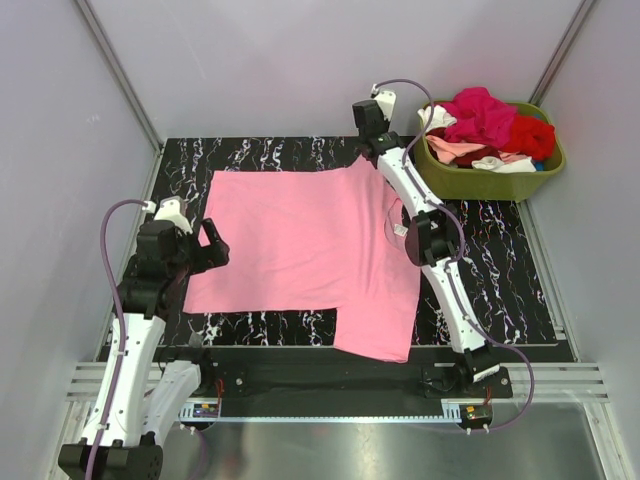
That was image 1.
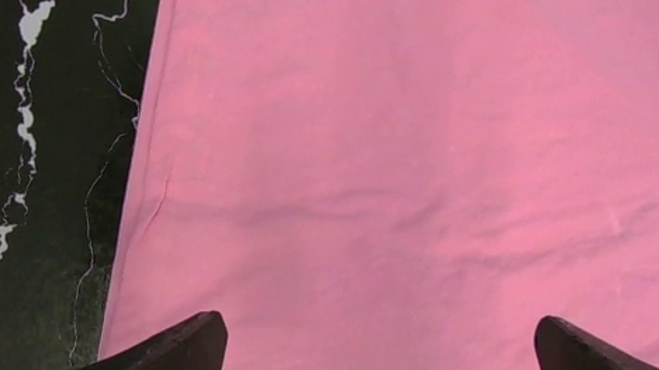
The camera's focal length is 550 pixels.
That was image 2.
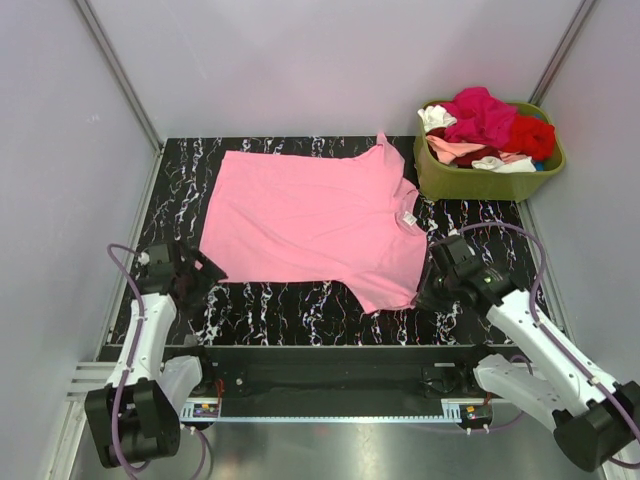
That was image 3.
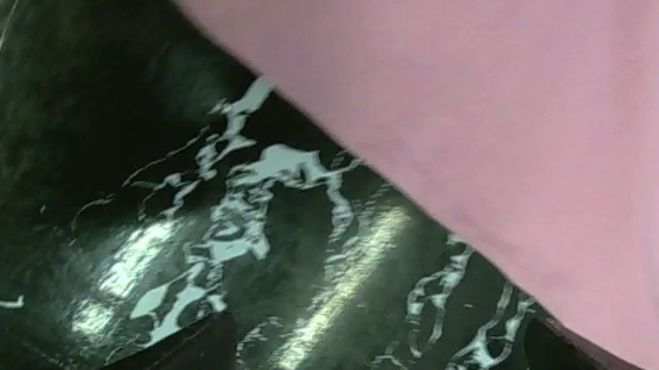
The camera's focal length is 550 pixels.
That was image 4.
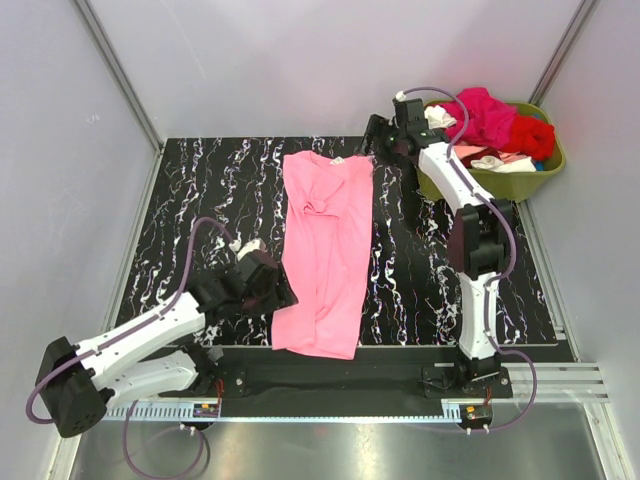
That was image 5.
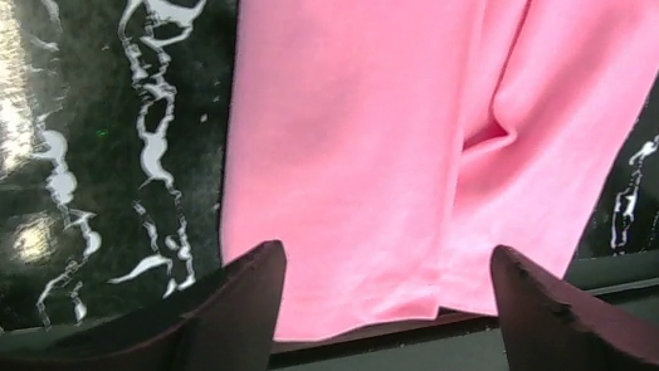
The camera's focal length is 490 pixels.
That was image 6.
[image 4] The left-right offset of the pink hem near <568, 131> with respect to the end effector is 0.08 m right.
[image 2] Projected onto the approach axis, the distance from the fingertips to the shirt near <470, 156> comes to 0.20 m.
